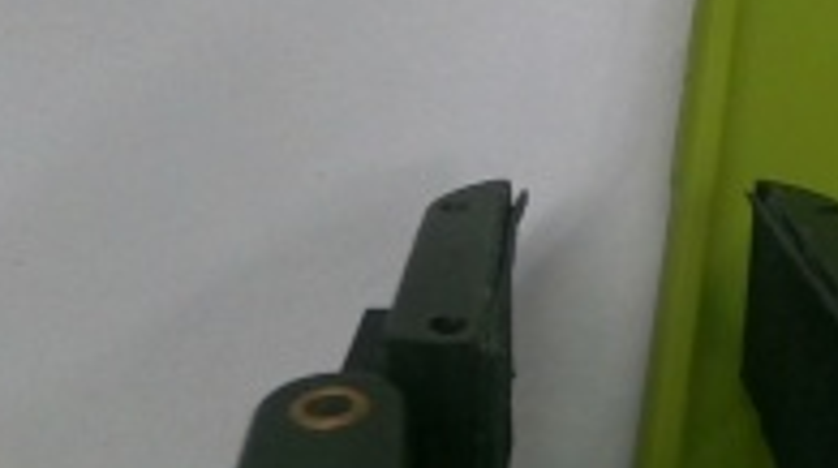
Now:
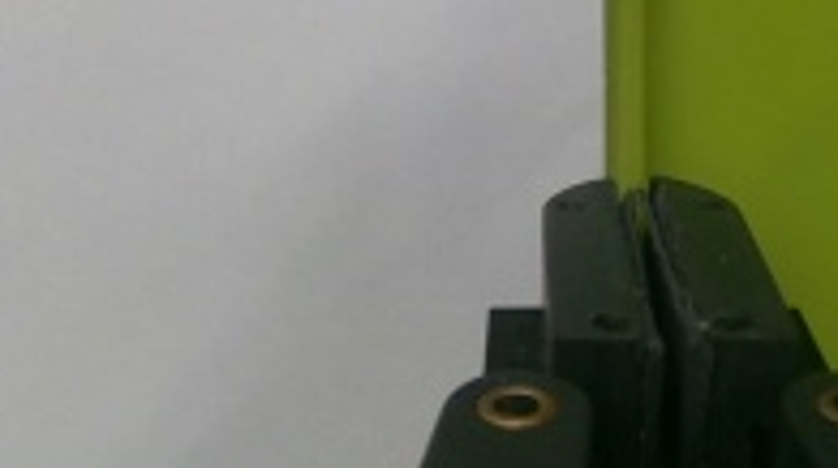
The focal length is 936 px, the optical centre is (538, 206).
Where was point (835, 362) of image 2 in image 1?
moved
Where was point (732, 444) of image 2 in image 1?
on the gripper
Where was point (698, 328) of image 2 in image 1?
on the gripper
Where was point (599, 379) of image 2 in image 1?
on the gripper
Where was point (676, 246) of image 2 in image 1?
on the gripper
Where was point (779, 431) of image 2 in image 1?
on the gripper
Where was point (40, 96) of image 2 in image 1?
out of view
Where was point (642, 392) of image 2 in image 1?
on the gripper
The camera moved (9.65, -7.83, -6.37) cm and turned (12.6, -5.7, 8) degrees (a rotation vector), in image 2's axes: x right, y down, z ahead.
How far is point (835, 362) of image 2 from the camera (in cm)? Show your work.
Match in image 1: it moved, so can't triangulate
Estimated depth ≈ 9.8 cm
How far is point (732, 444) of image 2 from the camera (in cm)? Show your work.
Match in image 1: it moves with the camera, so can't triangulate
Estimated depth ≈ 7.3 cm
